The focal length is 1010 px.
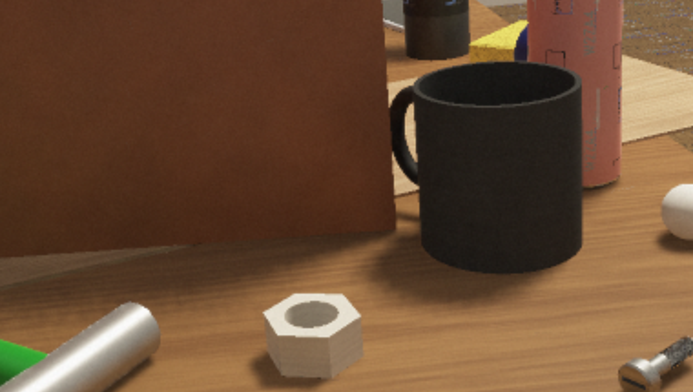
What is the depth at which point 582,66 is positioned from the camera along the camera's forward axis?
587mm

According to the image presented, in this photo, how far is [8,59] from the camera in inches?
20.98

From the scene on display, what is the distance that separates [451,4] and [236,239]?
41.4cm

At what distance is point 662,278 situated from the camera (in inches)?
20.22

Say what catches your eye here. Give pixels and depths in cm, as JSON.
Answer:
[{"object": "ball", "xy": [692, 212], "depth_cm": 53.3}, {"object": "bolt", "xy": [650, 374], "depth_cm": 41.4}]

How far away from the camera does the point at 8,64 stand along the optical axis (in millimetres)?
534

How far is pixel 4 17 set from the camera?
52.4 cm

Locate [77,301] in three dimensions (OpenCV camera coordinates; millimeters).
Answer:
(-142, 56, 526)

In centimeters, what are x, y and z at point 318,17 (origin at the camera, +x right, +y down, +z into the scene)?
(-1.5, -9.5, 53.2)

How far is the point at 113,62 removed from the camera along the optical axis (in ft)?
1.760

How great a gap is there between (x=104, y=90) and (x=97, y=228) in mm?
83

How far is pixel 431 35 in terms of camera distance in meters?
0.916

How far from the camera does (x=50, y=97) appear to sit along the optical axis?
0.542 meters
